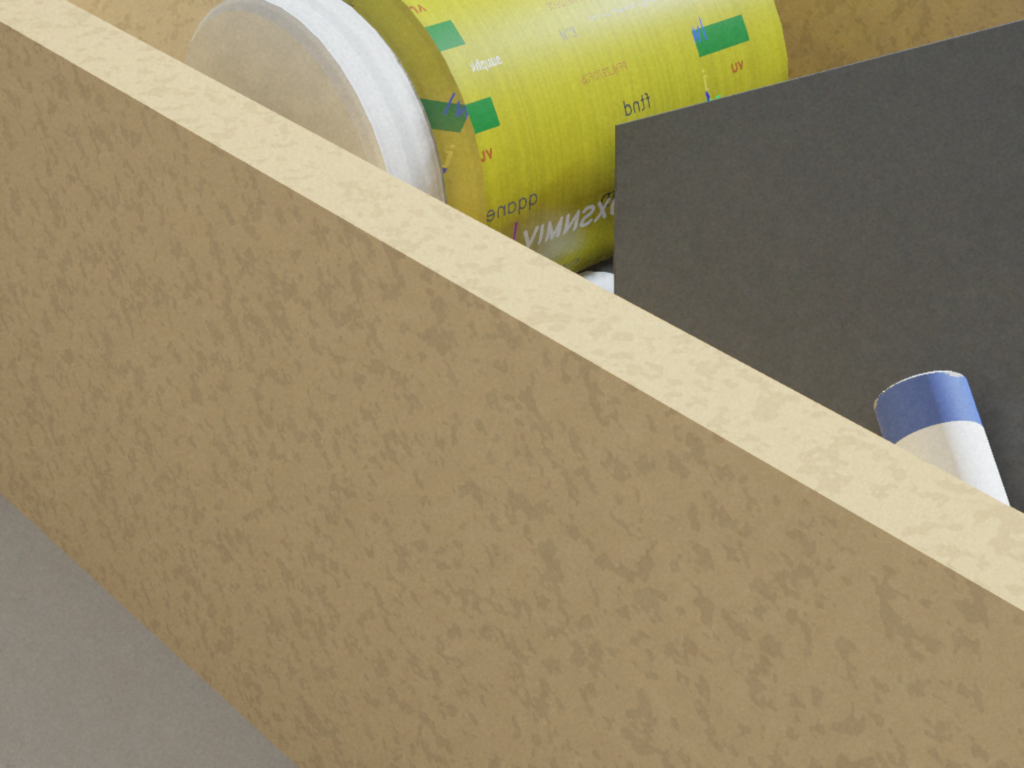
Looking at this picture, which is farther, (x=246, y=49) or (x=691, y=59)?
(x=691, y=59)

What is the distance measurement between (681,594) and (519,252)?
52 mm

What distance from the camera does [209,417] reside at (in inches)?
11.80

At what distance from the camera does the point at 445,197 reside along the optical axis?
0.313 m

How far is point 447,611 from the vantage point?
0.262m

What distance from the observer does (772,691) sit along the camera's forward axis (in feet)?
0.692

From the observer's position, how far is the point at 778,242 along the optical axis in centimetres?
29.9

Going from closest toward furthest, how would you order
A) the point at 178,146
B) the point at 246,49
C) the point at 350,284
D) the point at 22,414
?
the point at 350,284, the point at 178,146, the point at 246,49, the point at 22,414

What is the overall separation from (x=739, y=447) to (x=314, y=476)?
0.320 feet

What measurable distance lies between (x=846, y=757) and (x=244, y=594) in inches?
5.49

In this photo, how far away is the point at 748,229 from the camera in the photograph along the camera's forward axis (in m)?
0.303

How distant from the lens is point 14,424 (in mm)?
371

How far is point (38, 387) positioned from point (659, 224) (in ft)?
0.429

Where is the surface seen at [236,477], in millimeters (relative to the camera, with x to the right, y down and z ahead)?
(-47, 16, 300)

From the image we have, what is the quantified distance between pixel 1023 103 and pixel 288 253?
12.3 centimetres

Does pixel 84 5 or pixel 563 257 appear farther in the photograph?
pixel 84 5

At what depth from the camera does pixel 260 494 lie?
29.5cm

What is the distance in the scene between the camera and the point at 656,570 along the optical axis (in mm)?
220

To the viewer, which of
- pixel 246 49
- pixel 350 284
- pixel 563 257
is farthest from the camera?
pixel 563 257

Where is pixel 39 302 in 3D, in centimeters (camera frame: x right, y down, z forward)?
(-9.0, -1.6, 33.8)

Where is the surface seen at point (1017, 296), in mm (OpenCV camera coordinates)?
(78, -14, 274)
